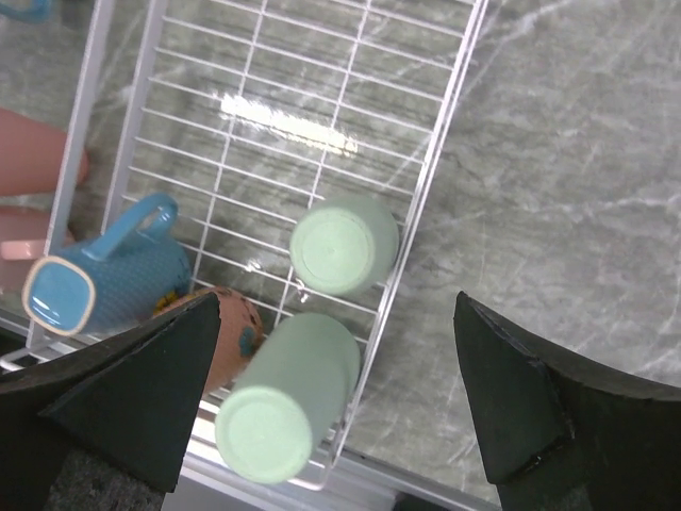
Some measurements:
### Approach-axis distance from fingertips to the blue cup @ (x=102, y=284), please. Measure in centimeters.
7.9

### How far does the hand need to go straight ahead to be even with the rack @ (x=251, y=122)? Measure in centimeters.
27.0

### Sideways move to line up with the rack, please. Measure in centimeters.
9.0 left

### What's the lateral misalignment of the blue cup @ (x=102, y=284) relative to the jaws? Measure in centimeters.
16.0 left

